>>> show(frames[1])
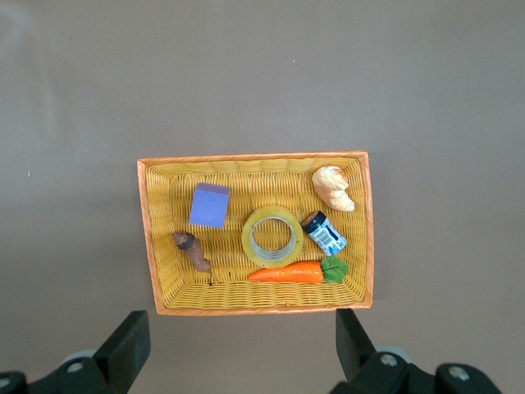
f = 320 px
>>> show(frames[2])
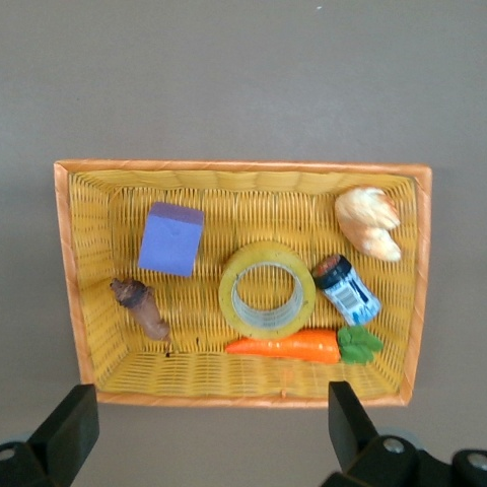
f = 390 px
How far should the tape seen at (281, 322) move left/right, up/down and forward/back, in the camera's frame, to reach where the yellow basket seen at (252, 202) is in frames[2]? left 1.4 inches / up 5.6 inches / forward 0.3 inches
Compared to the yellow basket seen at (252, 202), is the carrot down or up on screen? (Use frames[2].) down
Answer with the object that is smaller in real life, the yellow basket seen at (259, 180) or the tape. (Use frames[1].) the tape
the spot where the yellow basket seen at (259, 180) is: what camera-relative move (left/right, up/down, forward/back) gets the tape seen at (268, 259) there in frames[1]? left 0.7 inches / up 5.7 inches / forward 0.7 inches
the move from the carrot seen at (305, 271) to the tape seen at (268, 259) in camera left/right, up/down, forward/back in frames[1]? left 2.7 inches / up 1.0 inches / back 0.3 inches
